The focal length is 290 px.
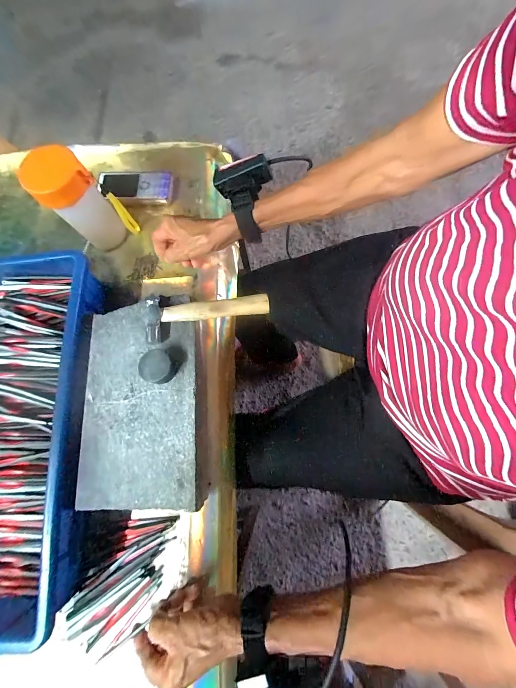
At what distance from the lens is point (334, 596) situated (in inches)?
9.95

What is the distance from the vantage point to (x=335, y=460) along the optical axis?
0.43m

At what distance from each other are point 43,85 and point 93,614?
5.560 feet

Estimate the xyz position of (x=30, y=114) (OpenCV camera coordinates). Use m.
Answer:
(-0.891, -0.898, 1.122)

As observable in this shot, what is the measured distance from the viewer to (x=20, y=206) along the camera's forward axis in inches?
18.90

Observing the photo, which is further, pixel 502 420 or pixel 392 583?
pixel 392 583

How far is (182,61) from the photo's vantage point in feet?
4.10

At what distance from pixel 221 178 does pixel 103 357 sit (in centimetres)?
26.3

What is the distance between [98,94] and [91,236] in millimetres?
1218

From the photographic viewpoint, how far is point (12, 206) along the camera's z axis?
0.48 metres

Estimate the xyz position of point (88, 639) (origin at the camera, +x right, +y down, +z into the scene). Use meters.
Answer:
(-0.186, 0.325, 0.316)

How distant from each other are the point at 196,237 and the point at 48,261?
0.672 feet

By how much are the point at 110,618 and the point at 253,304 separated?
389 millimetres

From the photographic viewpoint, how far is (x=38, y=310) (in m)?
0.38

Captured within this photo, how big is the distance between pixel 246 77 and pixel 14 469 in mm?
1536

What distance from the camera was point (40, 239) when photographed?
465 millimetres

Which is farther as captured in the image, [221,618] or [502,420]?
[221,618]

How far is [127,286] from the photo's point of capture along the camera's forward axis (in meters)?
0.43

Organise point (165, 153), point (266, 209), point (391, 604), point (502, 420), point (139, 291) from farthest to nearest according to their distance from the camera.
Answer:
point (165, 153) > point (139, 291) > point (266, 209) > point (391, 604) > point (502, 420)

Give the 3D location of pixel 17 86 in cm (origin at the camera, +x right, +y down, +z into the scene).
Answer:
(-91.5, -97.6, 109.1)

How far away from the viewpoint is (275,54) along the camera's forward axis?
47.00 inches

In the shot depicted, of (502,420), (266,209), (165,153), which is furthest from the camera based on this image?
(165,153)

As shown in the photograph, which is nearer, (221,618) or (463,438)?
(463,438)
